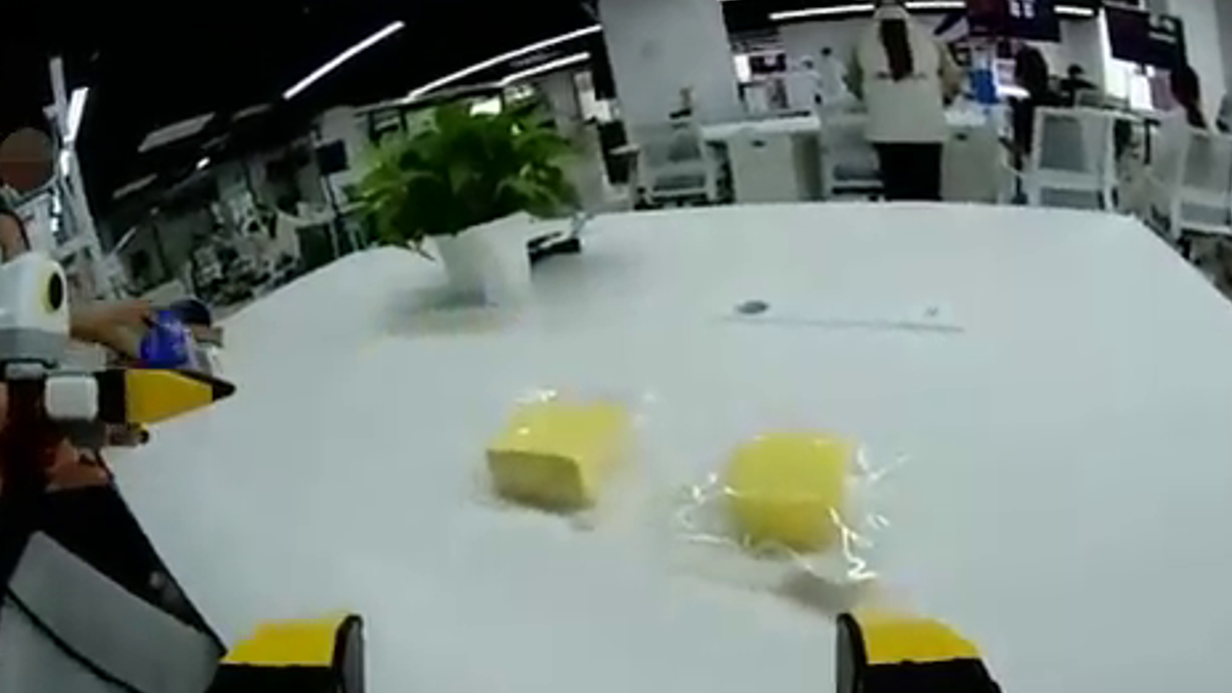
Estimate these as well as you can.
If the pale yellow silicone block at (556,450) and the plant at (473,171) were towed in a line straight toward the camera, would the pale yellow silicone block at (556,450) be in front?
yes

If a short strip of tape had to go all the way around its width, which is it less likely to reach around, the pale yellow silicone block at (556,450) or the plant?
the plant

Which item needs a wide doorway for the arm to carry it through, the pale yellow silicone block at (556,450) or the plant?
the plant

